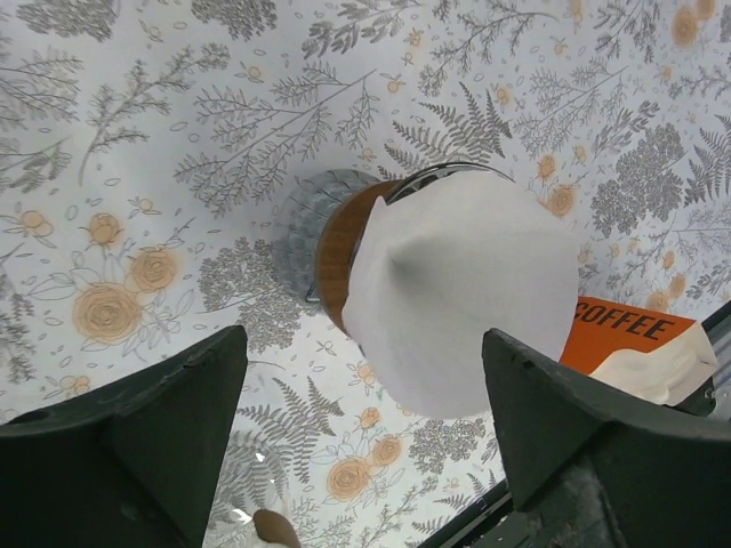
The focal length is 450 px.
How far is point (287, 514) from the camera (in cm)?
37.1
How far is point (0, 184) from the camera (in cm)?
26.2
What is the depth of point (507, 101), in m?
0.394
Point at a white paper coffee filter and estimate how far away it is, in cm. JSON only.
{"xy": [435, 308], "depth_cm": 24.2}
